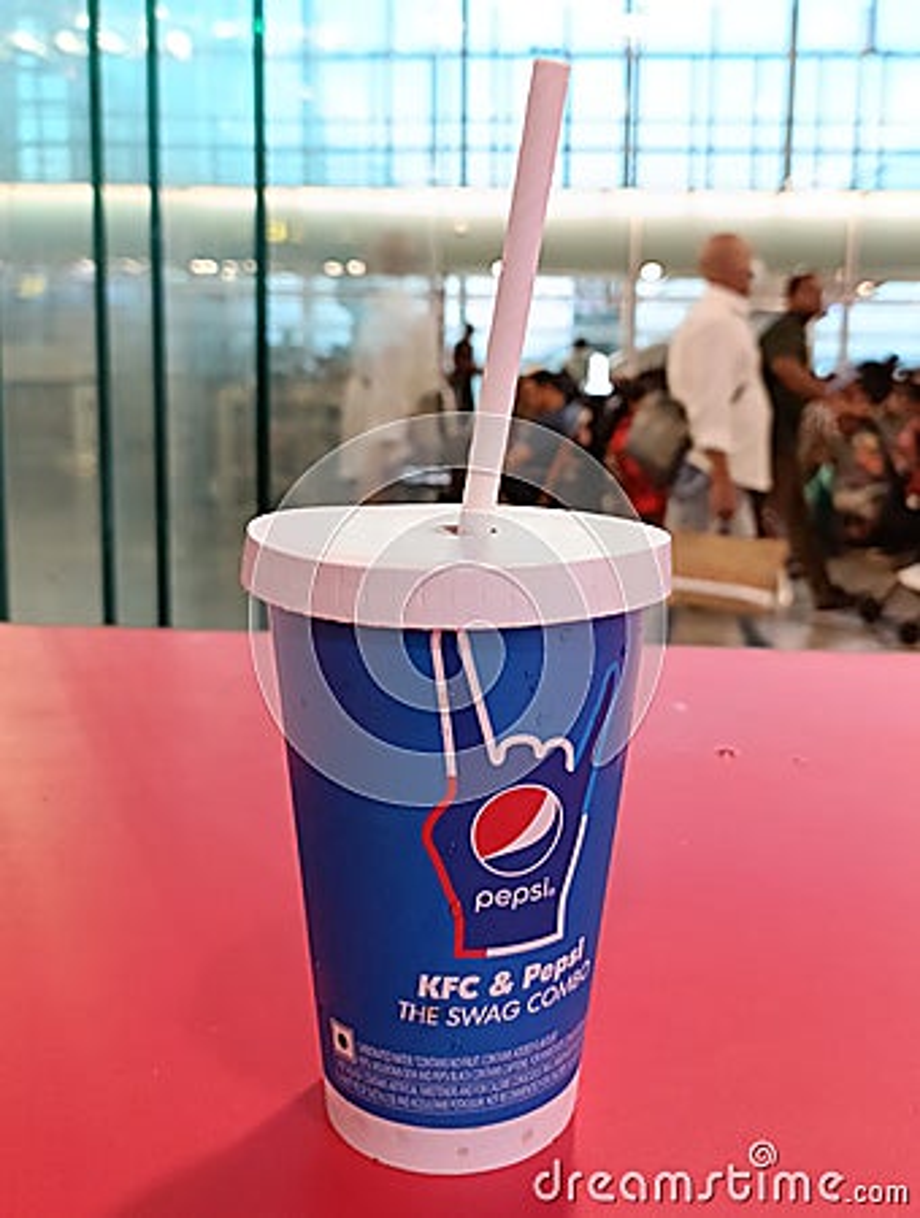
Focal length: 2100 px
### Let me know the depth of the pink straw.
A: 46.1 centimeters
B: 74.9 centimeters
A: 46.1 centimeters

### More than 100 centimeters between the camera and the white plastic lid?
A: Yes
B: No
B: No

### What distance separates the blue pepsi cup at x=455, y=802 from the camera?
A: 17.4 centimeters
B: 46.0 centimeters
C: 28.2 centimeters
B: 46.0 centimeters

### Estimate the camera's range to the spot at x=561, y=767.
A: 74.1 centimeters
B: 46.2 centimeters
B: 46.2 centimeters

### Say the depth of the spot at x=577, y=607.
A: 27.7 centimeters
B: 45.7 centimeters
B: 45.7 centimeters

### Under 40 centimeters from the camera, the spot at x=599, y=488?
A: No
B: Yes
A: No

